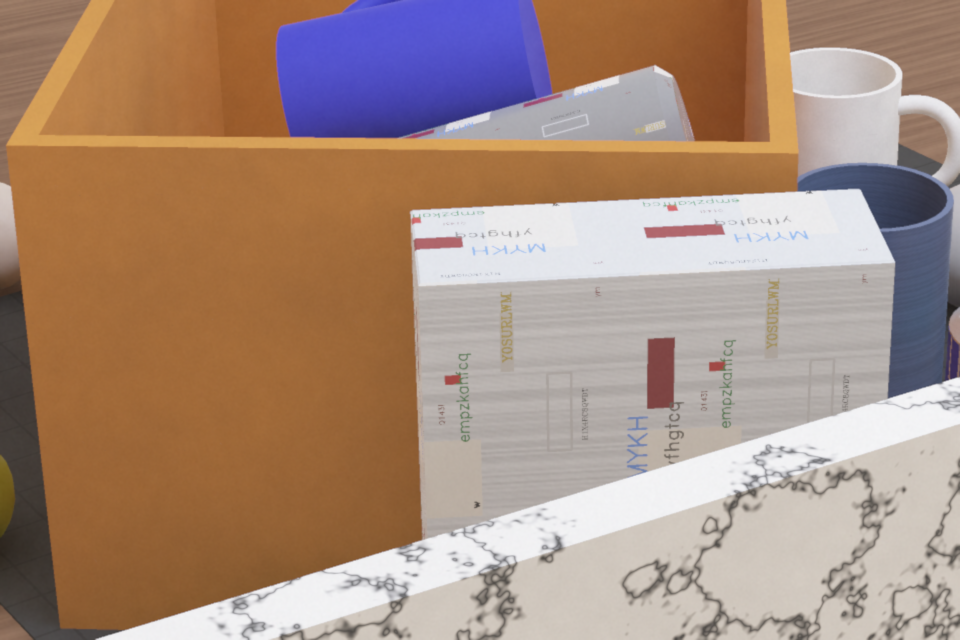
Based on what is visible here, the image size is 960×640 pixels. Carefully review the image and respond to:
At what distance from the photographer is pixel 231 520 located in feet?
3.51

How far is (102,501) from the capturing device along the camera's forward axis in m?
1.07

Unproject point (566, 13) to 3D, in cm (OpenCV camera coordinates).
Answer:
(4.5, -16.0, 137.4)

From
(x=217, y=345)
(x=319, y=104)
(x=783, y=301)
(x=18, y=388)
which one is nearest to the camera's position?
(x=783, y=301)

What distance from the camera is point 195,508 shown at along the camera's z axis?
1070 millimetres

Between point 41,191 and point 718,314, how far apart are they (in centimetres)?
27.1

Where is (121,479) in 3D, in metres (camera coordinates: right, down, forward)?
(-0.145, 0.065, 1.066)

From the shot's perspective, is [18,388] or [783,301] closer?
[783,301]

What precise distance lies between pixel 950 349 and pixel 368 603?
1.681ft

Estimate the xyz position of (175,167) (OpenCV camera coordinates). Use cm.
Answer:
(-11.6, -5.8, 100.0)

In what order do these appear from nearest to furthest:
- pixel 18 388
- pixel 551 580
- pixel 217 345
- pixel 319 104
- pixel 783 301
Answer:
1. pixel 551 580
2. pixel 783 301
3. pixel 217 345
4. pixel 319 104
5. pixel 18 388

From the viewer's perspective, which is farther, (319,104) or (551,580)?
(319,104)

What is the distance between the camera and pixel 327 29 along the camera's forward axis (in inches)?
45.40

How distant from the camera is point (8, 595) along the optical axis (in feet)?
3.69

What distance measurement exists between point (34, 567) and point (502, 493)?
11.26 inches

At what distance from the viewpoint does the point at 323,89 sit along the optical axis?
1140mm

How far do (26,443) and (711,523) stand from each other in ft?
2.12

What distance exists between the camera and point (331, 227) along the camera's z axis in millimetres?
1007

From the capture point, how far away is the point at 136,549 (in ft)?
3.55

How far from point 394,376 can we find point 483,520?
0.10 meters

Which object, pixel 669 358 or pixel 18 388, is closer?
pixel 669 358

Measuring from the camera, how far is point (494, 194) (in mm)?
996

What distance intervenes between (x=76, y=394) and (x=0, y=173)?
50.6 centimetres
